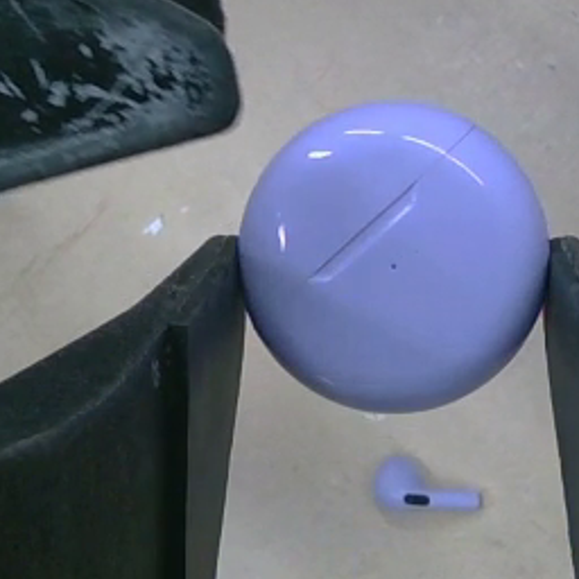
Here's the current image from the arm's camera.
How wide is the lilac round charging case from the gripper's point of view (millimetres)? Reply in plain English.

The lilac round charging case is roughly 47 millimeters across.

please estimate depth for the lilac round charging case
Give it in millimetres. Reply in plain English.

Relative to the camera, the lilac round charging case sits at a depth of 132 millimeters.

